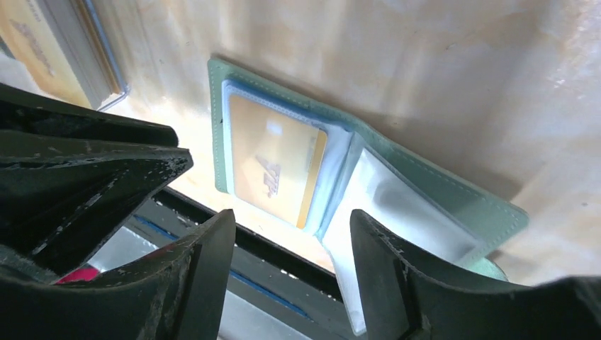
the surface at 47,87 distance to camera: 20.4 cm
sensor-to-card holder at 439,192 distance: 13.7 cm
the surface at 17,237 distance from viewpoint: 11.6 cm
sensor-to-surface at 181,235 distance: 34.6 cm
